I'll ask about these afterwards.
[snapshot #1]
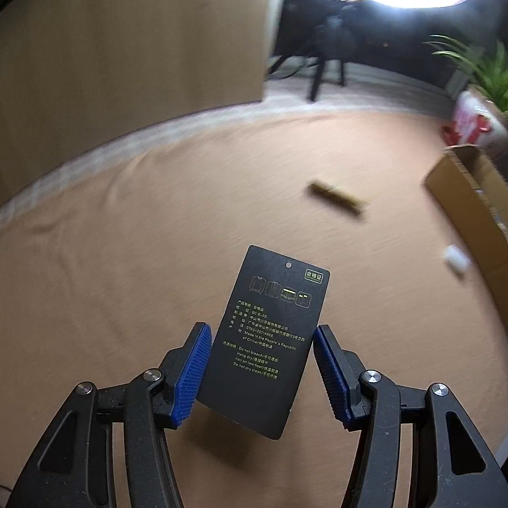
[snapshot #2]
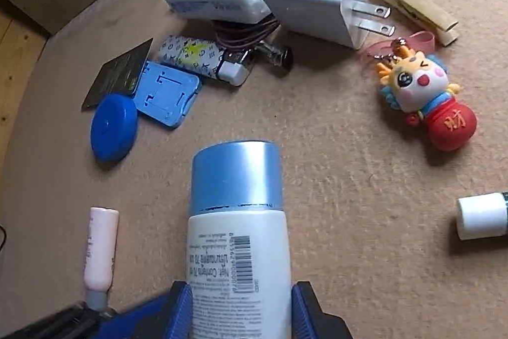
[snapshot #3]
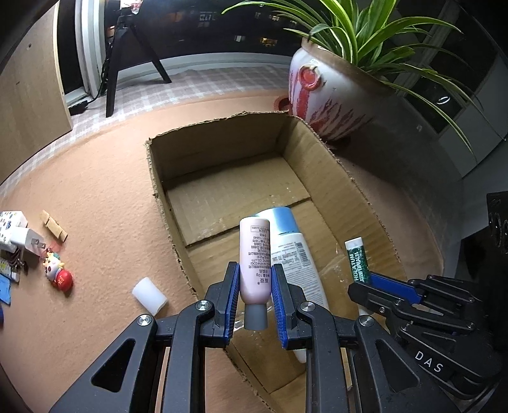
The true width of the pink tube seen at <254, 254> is 0.7 inches.
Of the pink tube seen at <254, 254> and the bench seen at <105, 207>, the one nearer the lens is the pink tube.
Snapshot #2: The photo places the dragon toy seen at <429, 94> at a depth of 3.8 inches.
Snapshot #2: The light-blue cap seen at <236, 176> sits 4.7 inches from the camera.
